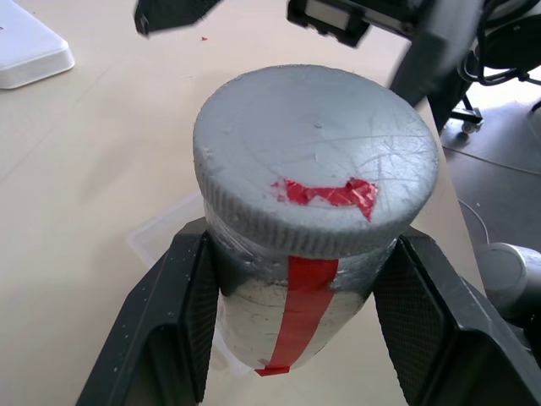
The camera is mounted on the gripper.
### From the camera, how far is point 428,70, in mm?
Approx. 95 millimetres

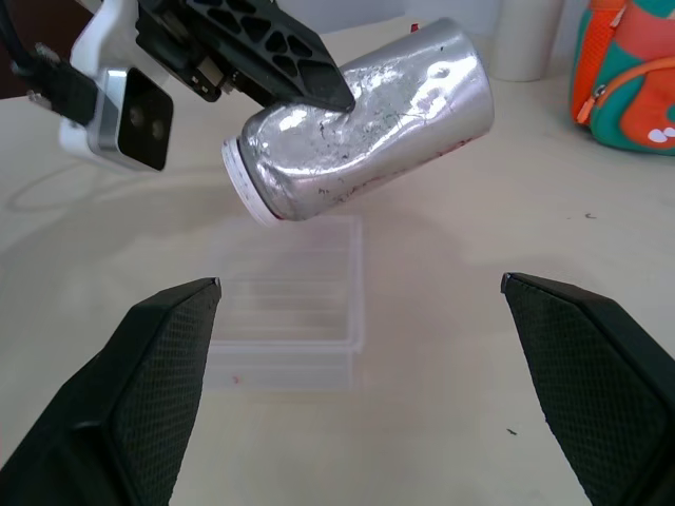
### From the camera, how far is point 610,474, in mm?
Approx. 64 millimetres

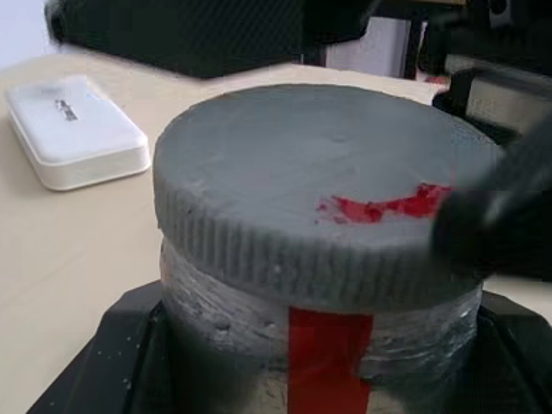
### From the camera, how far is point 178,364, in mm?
Approx. 77 millimetres

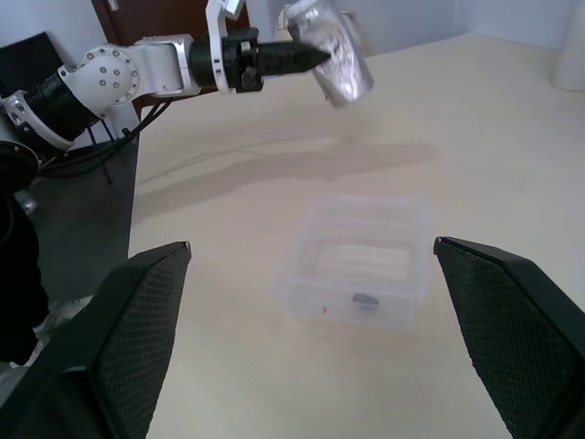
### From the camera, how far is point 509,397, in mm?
Approx. 69 millimetres

